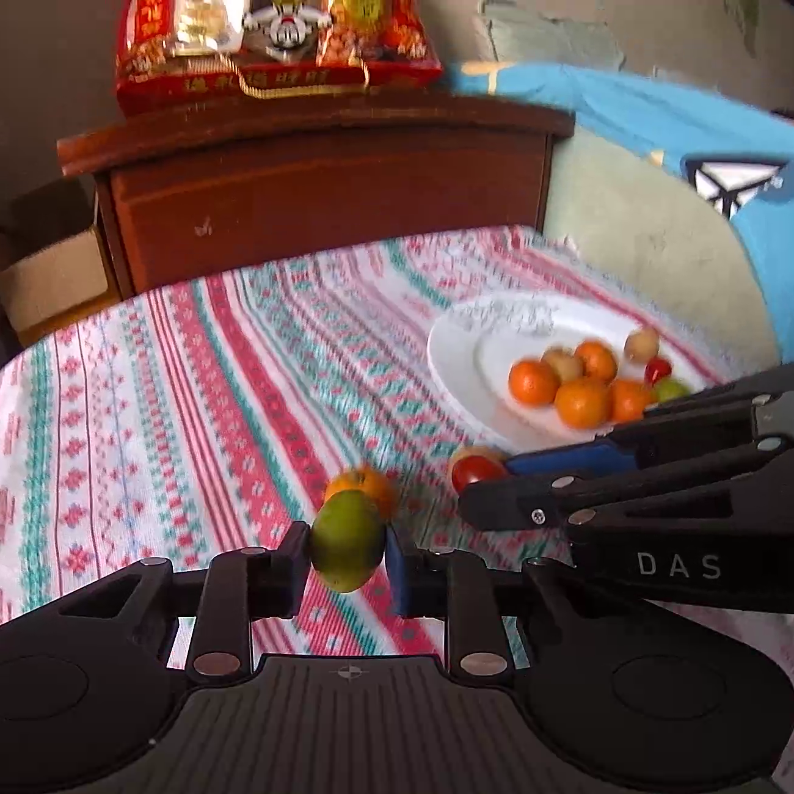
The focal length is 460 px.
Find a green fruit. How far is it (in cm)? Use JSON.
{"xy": [349, 530], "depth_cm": 14.7}
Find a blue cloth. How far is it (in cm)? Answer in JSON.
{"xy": [678, 125], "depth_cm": 28.1}
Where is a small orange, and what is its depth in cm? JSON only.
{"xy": [532, 382], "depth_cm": 25.1}
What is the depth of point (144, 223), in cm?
30.3
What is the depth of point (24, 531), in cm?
19.9
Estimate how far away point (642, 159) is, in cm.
33.8
